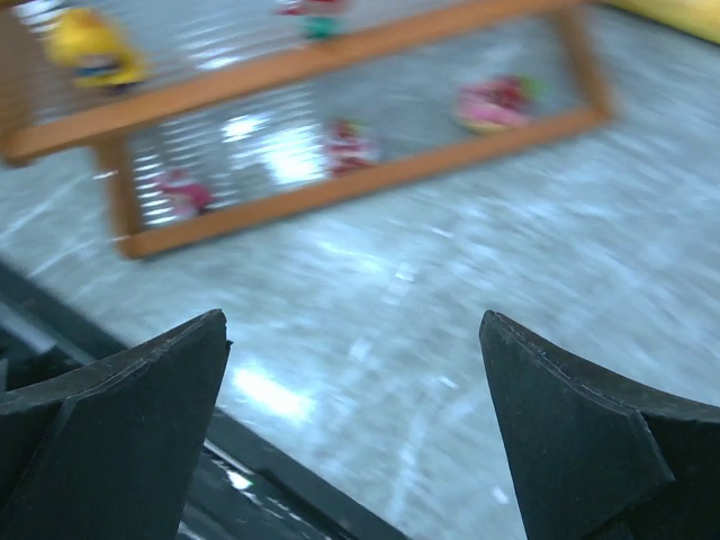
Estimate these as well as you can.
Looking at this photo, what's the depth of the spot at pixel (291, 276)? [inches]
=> 17.2 inches
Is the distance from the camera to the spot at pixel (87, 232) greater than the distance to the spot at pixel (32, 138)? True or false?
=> True
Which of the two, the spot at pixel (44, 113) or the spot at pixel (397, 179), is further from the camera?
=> The spot at pixel (397, 179)
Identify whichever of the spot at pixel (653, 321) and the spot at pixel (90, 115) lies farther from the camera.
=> The spot at pixel (653, 321)
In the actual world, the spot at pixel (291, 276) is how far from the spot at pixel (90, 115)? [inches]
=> 8.3 inches
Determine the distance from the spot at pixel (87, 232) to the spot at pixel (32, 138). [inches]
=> 6.9 inches
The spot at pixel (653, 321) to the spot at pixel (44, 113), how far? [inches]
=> 21.0 inches
